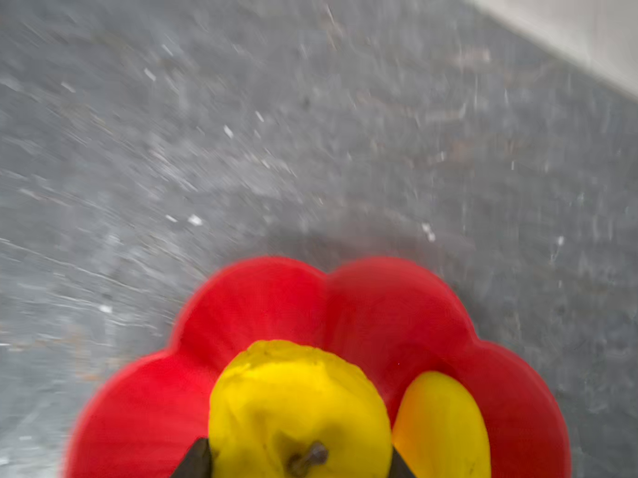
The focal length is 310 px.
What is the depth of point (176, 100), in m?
0.231
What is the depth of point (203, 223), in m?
0.215
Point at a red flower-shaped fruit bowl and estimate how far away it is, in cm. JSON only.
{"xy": [381, 314], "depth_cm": 17.1}
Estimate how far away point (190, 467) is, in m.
0.072
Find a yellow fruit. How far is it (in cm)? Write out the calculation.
Location: (291, 398)
Edge pixels: (210, 446), (391, 446)
Apparent span = 391 - 210 = 181 px
Real span ≈ 4.8 cm
Depth = focal length × real span / apparent span = 310 × 4.8 / 181 = 8.2 cm
